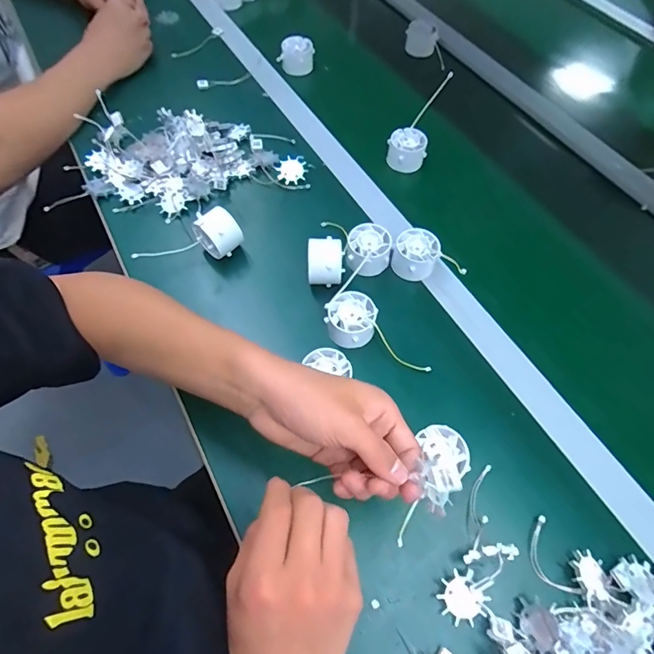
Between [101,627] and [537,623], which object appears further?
[537,623]

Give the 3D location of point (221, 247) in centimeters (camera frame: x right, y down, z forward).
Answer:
(-12.1, -9.1, 48.7)

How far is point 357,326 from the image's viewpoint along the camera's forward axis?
17.05 inches

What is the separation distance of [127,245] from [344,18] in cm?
77.1

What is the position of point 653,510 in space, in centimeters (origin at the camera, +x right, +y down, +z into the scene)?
(31.0, 17.4, 40.4)

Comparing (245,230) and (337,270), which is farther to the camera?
(245,230)

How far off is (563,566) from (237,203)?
51.9 centimetres

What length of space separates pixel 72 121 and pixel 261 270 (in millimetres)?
336

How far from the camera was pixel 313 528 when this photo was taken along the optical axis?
10.42 inches

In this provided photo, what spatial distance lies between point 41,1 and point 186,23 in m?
0.305

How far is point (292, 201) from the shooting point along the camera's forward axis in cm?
55.6

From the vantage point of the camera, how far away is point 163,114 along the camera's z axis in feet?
1.924

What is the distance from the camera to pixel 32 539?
0.228 meters

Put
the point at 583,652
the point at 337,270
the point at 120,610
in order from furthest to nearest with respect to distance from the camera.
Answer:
the point at 337,270, the point at 583,652, the point at 120,610

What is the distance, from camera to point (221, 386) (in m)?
0.317

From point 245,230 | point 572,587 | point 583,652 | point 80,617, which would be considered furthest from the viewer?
point 245,230

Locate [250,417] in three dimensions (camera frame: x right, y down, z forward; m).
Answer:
(-0.057, 0.067, 0.315)

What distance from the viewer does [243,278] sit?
20.55 inches

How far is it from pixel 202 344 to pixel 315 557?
0.581 ft

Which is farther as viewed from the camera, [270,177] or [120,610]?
[270,177]

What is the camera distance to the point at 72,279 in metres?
0.387

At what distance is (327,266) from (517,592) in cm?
34.2

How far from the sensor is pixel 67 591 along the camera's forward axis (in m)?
0.226
